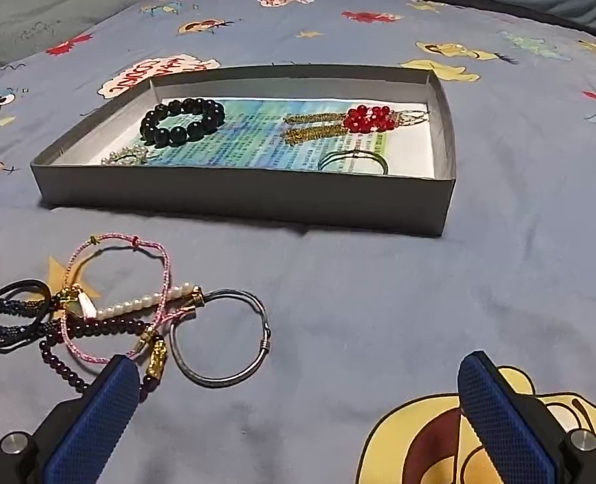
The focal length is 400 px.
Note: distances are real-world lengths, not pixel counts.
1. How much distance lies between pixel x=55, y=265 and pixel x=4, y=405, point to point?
about 0.092 m
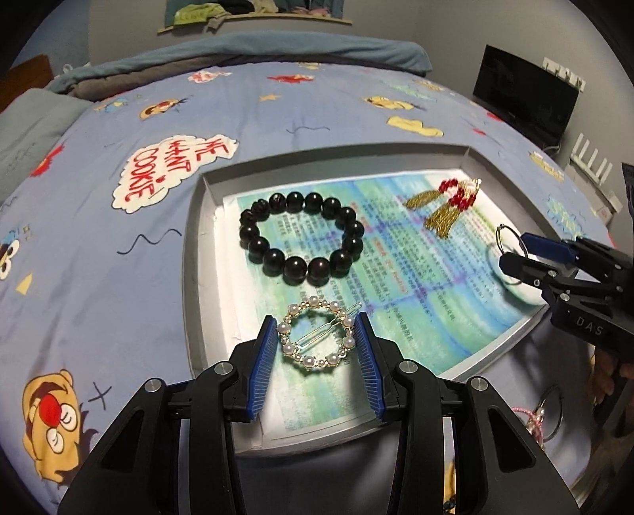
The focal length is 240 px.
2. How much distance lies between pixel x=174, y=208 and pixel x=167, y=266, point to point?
about 0.061 m
